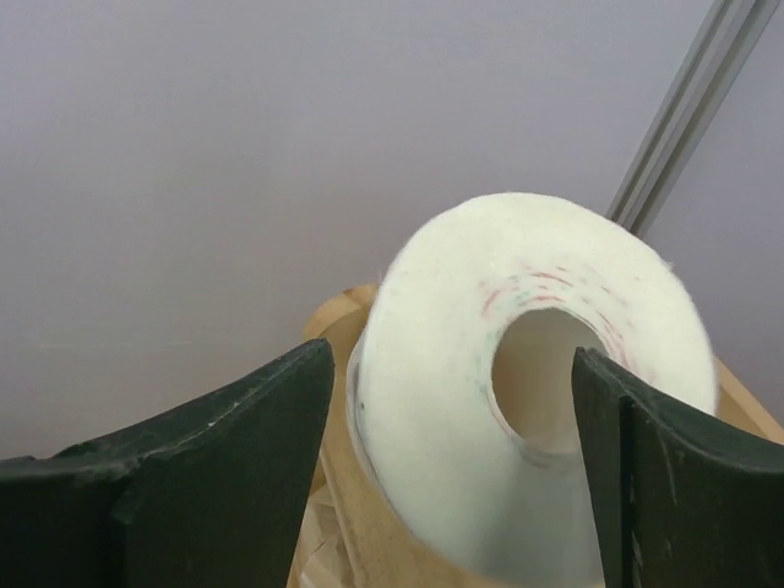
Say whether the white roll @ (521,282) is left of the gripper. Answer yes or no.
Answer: no
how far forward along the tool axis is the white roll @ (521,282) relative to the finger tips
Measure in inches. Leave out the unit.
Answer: 0.8
